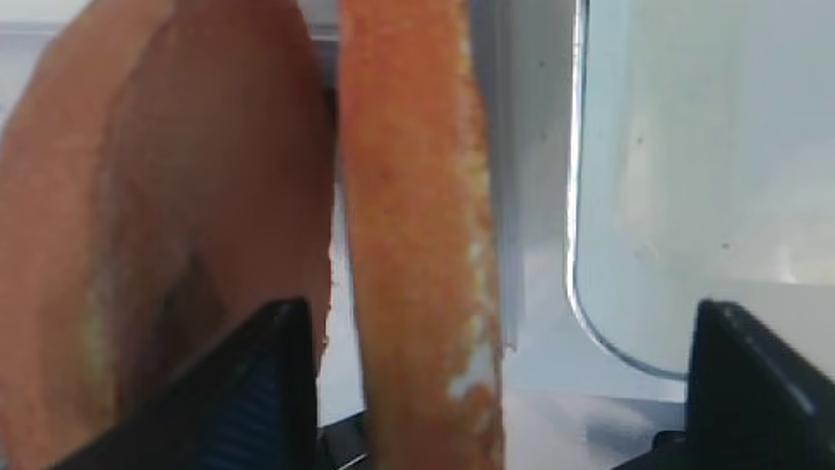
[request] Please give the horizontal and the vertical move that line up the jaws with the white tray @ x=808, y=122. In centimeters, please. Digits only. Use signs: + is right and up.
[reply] (+6.7, +0.8)
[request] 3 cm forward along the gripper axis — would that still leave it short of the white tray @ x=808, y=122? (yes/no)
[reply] yes
